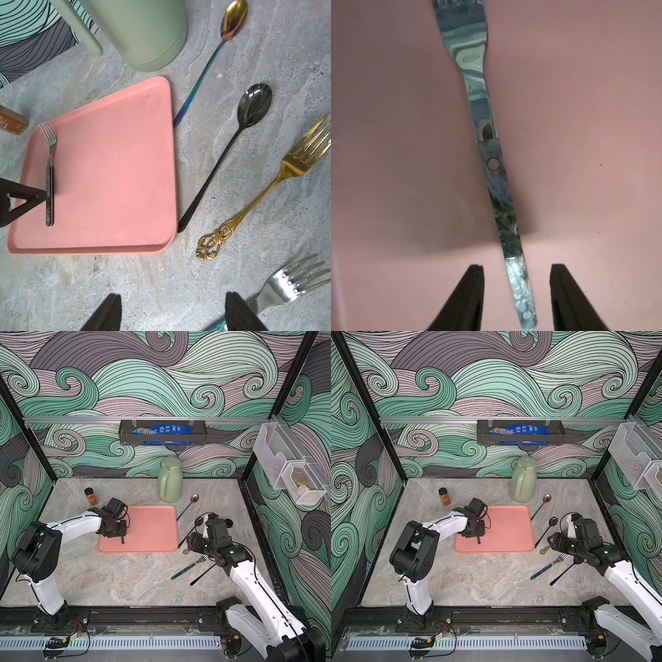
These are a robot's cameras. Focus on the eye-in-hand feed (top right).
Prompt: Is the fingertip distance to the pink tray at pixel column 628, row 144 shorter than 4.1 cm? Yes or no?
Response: no

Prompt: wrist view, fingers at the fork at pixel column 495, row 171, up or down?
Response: up

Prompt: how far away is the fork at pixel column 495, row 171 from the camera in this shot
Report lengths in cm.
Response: 10.8 cm

